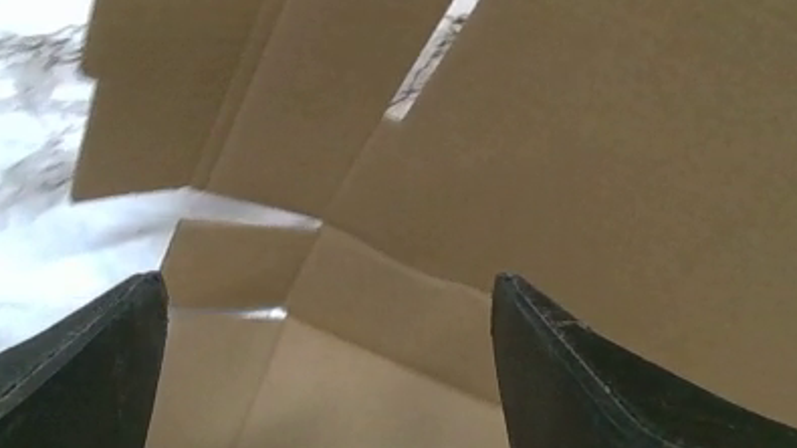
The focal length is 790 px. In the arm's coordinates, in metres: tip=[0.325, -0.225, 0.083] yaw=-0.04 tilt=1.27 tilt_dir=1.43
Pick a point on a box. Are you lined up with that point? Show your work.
Box: at (707, 114)
Where the gripper would land if lowered vertically: (263, 357)
Error right in the picture: about 0.071 m
Error up in the picture: about 0.035 m
Picture right, in the arm's axes = (cos(yaw), sin(yaw)) = (cos(-0.04), sin(-0.04)) = (0.999, -0.040)
Picture up, in the arm's axes = (-sin(yaw), cos(yaw)) = (0.040, 0.999)
Move = error right * picture right + error up * picture up = 0.071 * (0.999, -0.040) + 0.035 * (0.040, 0.999) = (0.072, 0.032) m
New position = tip + move = (0.325, -0.225) + (0.072, 0.032) = (0.397, -0.193) m
Length of the move = sqrt(0.072^2 + 0.032^2) = 0.079 m
Lined up (within 0.02 m)? 0.079 >= 0.02, so no
